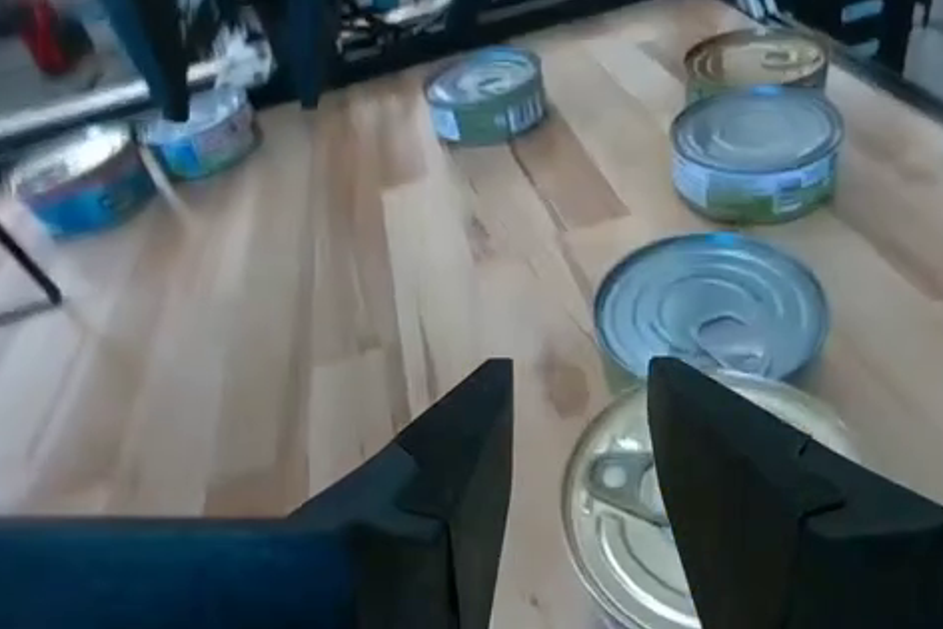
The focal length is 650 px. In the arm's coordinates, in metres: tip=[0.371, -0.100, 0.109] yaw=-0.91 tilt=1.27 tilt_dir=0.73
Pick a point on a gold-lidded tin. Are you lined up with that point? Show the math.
Gold-lidded tin: at (610, 528)
Spot straight below the gripper: (637, 611)
Gap right in the image ≈ -0.004 m
Gap up in the image ≈ 0.024 m
Image right, in the arm's axes = (cos(yaw), sin(yaw)) = (cos(-0.91), sin(-0.91)) = (0.614, -0.790)
Image up, in the arm's axes = (-sin(yaw), cos(yaw)) = (0.790, 0.614)
Move = gap right × image right + gap up × image up = -0.004 × (0.614, -0.790) + 0.024 × (0.790, 0.614) = (0.017, 0.018) m
Target = tip + move = (0.371, -0.100) + (0.017, 0.018) = (0.388, -0.082) m
Length of the move = √(0.017² + 0.018²) = 0.025 m
Lined up (within 0.02 m)? 0.025 ≥ 0.02, so no
